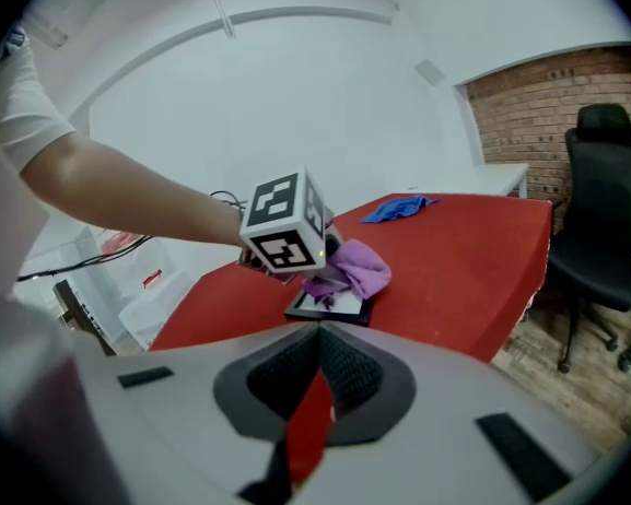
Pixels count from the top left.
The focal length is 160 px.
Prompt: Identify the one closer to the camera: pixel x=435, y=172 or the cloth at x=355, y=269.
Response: The cloth at x=355, y=269.

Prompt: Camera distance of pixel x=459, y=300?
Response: Roughly 7.5 inches.

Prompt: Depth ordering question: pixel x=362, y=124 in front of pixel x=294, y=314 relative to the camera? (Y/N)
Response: N.

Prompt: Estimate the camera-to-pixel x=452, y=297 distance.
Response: Roughly 7.9 inches.

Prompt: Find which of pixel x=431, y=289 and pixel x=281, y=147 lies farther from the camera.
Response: Pixel x=281, y=147.

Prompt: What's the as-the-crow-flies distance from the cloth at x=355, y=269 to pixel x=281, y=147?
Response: Roughly 29.6 inches.

